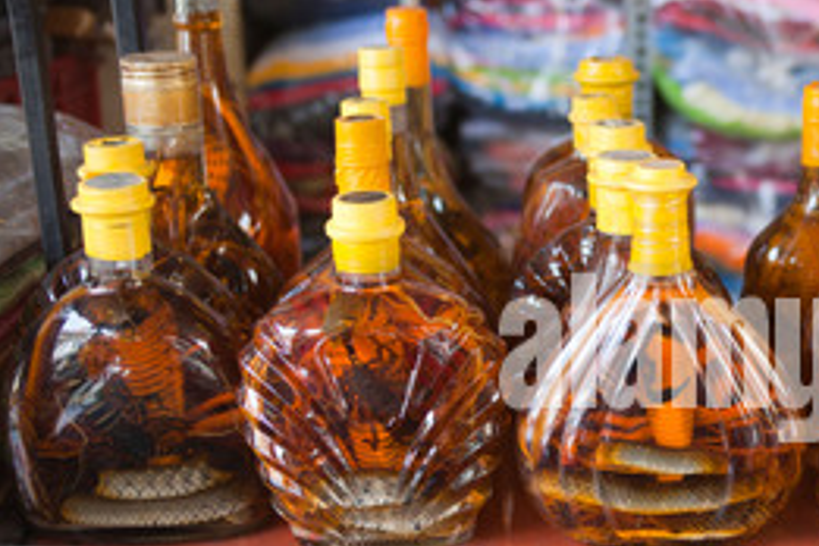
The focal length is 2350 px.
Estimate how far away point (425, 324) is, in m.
1.228
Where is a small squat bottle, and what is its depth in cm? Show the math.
Location: (130, 396)
Edges: (101, 177), (149, 541)
Size in pixels = √((149 - 101)² + (541 - 177)²) = 367 px
Actual size ≈ 19.2 cm
Distance = focal length × actual size / size in pixels = 2350 × 19.2 / 367 = 122.9 cm
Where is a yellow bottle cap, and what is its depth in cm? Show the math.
Location: (660, 218)
Edges: (660, 274), (663, 158)
Size in pixels = √((663 - 660)² + (274 - 158)²) = 116 px
Actual size ≈ 5.8 cm
Distance = focal length × actual size / size in pixels = 2350 × 5.8 / 116 = 117.5 cm
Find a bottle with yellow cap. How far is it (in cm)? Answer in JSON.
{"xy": [660, 403], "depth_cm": 120.5}
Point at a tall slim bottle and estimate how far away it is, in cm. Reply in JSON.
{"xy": [224, 105], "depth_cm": 144.4}
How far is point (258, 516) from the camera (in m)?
1.267
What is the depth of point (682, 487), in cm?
122.6
